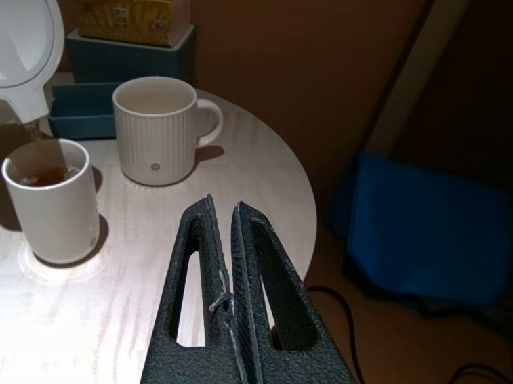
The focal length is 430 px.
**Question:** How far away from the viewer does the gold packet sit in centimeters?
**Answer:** 56.1

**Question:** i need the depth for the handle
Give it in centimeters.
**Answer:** 50.3

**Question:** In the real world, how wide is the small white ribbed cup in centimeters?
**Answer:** 12.2

